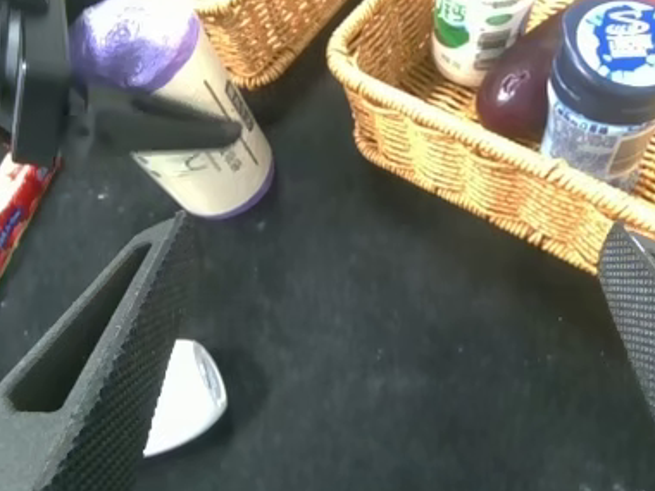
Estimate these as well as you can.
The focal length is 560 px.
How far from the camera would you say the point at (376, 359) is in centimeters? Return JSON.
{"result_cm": 27}
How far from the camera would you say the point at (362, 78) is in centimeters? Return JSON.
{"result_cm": 27}
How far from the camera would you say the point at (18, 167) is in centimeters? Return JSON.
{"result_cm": 38}
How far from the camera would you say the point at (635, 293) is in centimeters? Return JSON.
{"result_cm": 10}
